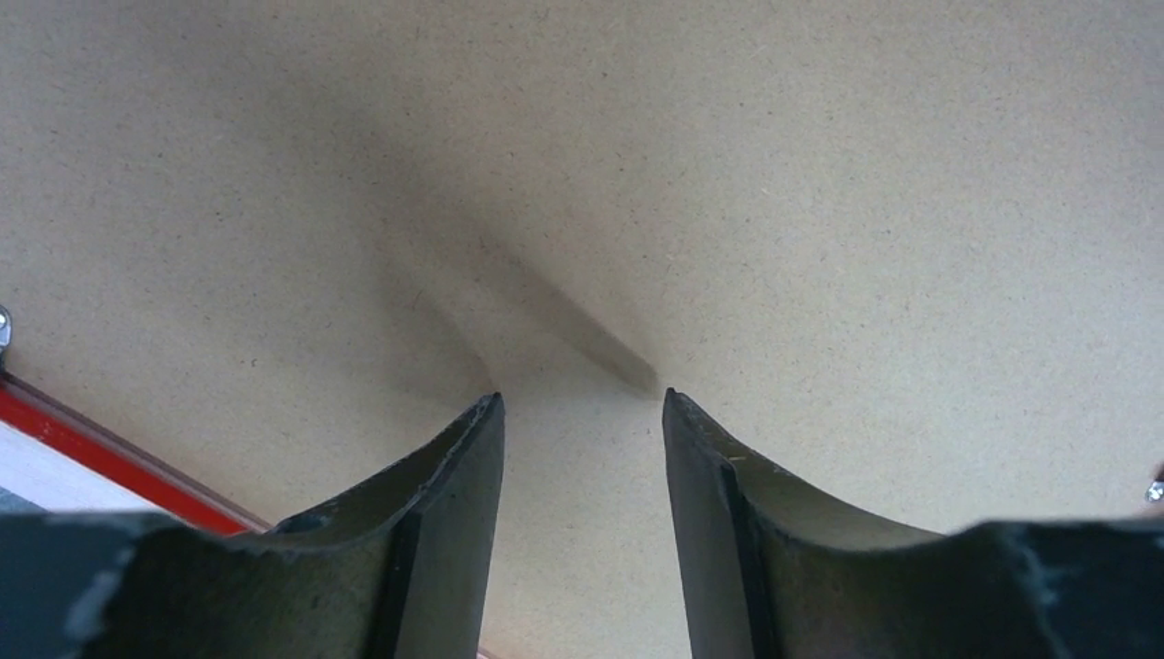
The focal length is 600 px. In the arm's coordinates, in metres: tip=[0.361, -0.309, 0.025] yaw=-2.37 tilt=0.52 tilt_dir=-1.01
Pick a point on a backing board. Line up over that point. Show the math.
Backing board: pixel (824, 206)
Going straight down, the gripper lands at: (581, 396)
Gap right in the image: about 0.059 m
Gap up in the image: about 0.047 m
Image right, in the arm's axes = (cos(yaw), sin(yaw)) = (cos(-2.37), sin(-2.37)) = (-0.717, -0.697)
Image up, in the arm's axes = (-sin(yaw), cos(yaw)) = (0.697, -0.717)
Move = gap right * image right + gap up * image up = 0.059 * (-0.717, -0.697) + 0.047 * (0.697, -0.717) = (-0.010, -0.075) m
Target = tip + move = (0.361, -0.309) + (-0.010, -0.075) = (0.351, -0.384) m
Distance to move = sqrt((-0.010)^2 + (-0.075)^2) = 0.076 m
Lined up before the move (within 0.02 m)? 0.076 >= 0.02, so no
